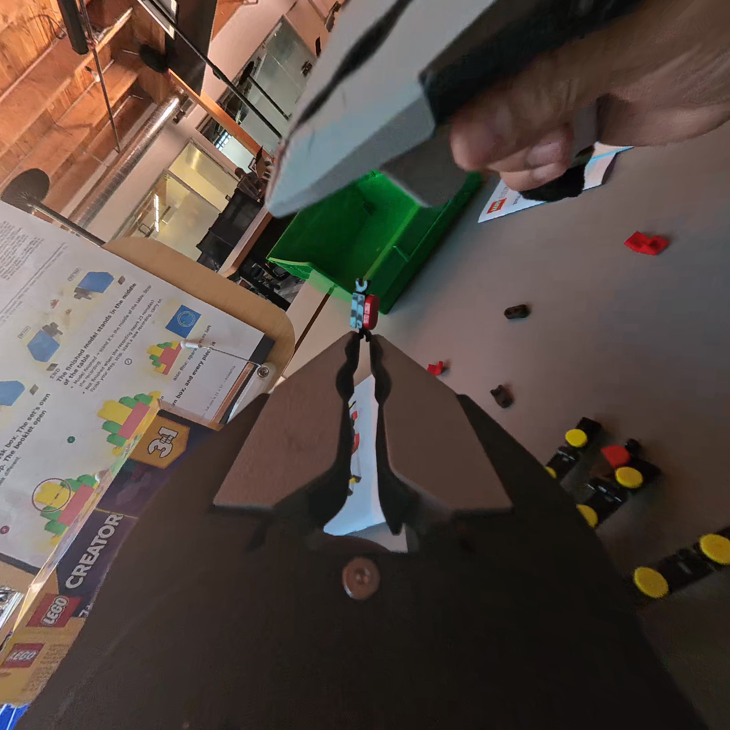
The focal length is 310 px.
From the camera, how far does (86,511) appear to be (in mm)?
221

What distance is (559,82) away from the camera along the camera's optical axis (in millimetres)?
88

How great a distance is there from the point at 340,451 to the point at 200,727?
4.7cm

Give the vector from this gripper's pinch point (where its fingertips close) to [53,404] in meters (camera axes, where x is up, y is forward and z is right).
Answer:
(-0.053, 0.144, -0.301)

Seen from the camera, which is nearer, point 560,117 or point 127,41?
point 560,117

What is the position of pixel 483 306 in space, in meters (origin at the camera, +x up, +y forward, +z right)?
(0.046, 0.241, 0.094)

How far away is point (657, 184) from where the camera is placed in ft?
0.617

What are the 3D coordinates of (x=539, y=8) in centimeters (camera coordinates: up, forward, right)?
(7.6, 6.5, 3.7)

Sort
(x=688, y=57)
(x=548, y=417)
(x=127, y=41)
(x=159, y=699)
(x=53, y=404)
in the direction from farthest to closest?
(x=127, y=41)
(x=53, y=404)
(x=548, y=417)
(x=688, y=57)
(x=159, y=699)

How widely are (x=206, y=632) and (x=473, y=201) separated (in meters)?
0.386

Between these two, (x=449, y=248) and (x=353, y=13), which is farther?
(x=449, y=248)

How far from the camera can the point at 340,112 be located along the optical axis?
0.294 ft

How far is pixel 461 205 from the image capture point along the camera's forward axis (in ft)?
1.096

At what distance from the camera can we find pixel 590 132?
13.1cm

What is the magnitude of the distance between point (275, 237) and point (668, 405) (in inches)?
77.65

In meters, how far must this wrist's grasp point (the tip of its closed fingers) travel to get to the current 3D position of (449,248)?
0.218

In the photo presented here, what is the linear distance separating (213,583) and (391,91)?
0.116 meters

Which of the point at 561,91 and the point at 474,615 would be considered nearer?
the point at 474,615

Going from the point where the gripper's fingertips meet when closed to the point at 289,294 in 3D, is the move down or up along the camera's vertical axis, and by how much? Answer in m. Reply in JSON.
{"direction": "up", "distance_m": 0.671}

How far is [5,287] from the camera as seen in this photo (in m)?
0.317

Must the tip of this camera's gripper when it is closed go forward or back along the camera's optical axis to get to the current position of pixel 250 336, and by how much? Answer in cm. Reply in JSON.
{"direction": "forward", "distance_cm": 18.9}

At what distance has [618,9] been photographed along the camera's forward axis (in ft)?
0.221

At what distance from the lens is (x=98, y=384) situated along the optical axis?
30.6cm

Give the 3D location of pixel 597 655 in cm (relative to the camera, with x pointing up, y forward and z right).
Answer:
(-4.0, 4.2, 3.2)

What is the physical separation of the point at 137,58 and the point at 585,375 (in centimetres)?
780.4

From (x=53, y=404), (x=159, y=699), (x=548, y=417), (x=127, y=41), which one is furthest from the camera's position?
(x=127, y=41)

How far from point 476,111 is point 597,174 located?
199mm
